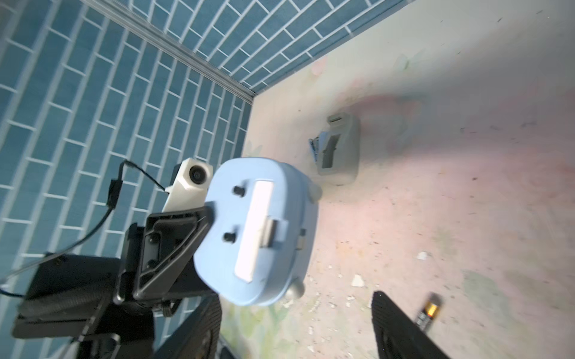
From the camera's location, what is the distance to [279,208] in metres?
0.11

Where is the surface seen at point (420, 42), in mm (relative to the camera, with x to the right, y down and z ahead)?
(214, -221, 332)

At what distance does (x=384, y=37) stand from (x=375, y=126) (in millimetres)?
172

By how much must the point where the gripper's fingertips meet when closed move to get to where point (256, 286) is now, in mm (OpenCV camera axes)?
(-19, 0, 14)

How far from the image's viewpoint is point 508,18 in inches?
10.12

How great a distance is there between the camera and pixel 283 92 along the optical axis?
599 millimetres

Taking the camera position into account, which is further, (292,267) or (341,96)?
(341,96)

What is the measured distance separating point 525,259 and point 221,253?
28.9 cm

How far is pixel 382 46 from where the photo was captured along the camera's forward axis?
383 millimetres

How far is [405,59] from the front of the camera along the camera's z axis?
0.34m

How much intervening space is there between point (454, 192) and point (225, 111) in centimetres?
70.2

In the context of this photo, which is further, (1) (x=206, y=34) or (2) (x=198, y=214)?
(1) (x=206, y=34)

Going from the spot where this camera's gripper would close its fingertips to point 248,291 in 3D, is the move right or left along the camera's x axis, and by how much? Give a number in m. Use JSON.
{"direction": "left", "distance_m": 0.024}

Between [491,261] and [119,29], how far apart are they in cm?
85.8

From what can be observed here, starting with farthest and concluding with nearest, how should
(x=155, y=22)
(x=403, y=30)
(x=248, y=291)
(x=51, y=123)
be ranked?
(x=155, y=22) > (x=51, y=123) > (x=403, y=30) > (x=248, y=291)

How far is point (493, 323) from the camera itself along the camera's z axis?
0.674 feet

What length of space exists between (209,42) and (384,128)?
0.54 m

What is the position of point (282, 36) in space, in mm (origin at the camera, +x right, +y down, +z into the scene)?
(-20, -350, 508)

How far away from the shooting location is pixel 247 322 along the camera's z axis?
475 millimetres

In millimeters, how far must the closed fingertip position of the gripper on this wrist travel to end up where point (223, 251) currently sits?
57

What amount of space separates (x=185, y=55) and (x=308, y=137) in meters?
0.48

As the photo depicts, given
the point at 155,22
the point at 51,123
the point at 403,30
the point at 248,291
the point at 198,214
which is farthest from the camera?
the point at 155,22

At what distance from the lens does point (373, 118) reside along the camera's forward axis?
1.183ft

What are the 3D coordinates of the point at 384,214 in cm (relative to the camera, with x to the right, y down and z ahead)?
(14.3, 4.1, 30.8)

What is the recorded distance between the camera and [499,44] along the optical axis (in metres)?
0.26

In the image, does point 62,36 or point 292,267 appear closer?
point 292,267

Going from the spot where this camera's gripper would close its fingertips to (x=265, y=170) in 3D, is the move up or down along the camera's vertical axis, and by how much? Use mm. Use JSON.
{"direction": "up", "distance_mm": 60}
